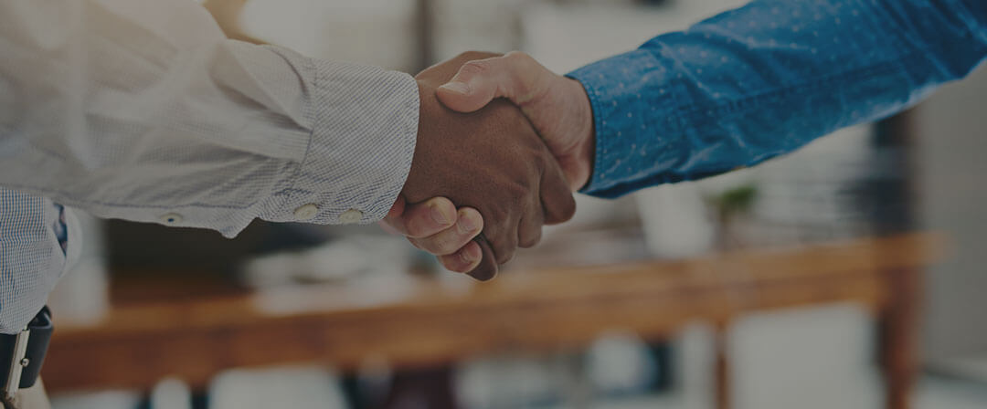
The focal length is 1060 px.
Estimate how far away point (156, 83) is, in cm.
57.4
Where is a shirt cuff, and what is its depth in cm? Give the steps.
Position in the image: (355, 144)
Opposite edges: (328, 223), (379, 69)
Apparent span = sqrt((379 - 328)**2 + (223 - 69)**2) = 162 px
True span ~ 10.0 cm
Distance from the camera = focal length * true span / apparent span = 1060 * 10.0 / 162 = 65.4 cm
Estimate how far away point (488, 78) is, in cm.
73.2
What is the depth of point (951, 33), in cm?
84.2
